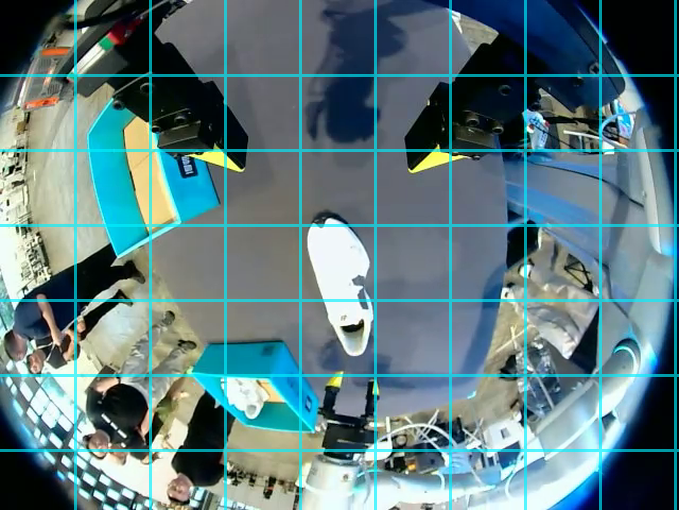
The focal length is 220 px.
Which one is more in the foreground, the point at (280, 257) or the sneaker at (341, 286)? the sneaker at (341, 286)
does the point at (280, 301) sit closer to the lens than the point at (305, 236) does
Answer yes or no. no
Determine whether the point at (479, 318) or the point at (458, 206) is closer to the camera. the point at (458, 206)
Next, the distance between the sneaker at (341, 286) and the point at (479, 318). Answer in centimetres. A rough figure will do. about 45cm
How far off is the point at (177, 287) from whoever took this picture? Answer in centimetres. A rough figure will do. about 57cm
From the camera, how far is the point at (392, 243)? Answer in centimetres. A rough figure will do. about 46cm
